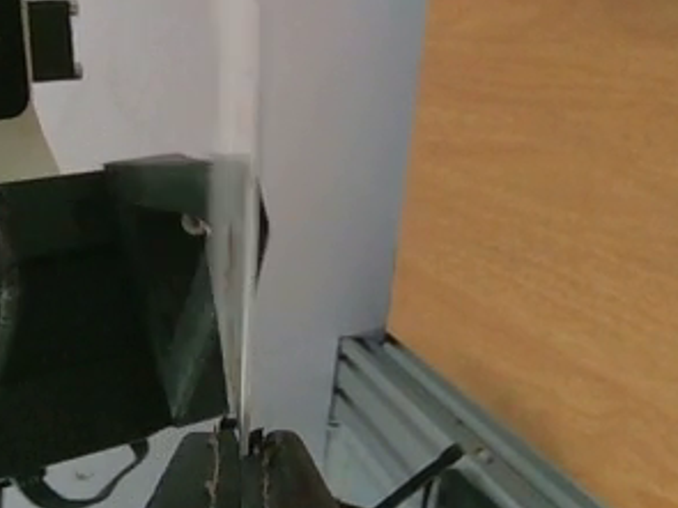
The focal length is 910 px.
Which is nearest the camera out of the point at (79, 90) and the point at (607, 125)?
The point at (607, 125)
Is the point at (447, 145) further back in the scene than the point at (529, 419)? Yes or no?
Yes
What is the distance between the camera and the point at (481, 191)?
Approx. 22.5 inches
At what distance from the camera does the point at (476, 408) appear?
Approx. 22.6 inches
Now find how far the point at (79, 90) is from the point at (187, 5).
Approx. 4.2 inches
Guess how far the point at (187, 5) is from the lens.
Approx. 26.6 inches
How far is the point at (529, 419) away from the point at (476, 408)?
Approx. 2.4 inches
